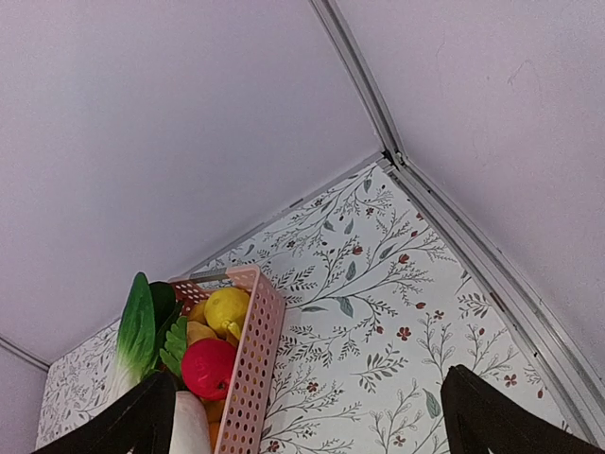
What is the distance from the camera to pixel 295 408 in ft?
1.142

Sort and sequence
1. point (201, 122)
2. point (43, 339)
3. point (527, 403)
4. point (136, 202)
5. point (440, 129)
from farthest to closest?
1. point (43, 339)
2. point (136, 202)
3. point (201, 122)
4. point (440, 129)
5. point (527, 403)

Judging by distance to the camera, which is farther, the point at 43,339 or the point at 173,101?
the point at 43,339

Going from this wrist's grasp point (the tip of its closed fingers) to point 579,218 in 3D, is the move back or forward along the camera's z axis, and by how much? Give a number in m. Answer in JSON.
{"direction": "forward", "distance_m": 0.083}

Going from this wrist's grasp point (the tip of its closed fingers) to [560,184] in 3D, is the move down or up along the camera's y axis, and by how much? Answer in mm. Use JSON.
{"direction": "up", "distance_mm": 82}

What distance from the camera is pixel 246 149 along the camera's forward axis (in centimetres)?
54.3

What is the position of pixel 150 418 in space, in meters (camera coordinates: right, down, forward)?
(-0.045, 0.057, 0.076)

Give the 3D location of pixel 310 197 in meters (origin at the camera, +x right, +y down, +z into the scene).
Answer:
(0.013, -0.053, 0.613)

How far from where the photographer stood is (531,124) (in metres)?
0.183

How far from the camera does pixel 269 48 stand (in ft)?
1.474

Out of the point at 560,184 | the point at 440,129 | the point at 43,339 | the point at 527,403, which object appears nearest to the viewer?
the point at 560,184

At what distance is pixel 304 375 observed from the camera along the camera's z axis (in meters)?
0.374

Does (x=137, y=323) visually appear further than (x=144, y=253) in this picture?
No

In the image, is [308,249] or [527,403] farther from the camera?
[308,249]

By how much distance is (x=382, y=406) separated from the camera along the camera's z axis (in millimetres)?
303

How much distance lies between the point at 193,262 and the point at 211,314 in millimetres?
270

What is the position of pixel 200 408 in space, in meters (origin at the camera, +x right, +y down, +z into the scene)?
(-0.117, 0.207, 0.313)

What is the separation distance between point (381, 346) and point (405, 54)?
1.110ft

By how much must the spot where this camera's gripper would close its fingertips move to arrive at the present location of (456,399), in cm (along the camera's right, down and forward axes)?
(4.6, 0.2, -1.1)

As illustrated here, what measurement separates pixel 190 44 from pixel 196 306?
40.5 centimetres

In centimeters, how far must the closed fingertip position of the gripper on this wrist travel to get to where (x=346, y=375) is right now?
28.8

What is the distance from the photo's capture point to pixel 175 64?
426 millimetres

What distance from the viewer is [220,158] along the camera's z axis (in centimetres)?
54.0

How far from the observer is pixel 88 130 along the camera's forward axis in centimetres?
44.2

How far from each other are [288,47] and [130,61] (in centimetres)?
24.9

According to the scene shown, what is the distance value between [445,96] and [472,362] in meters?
0.278

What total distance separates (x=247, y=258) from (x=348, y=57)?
1.274 feet
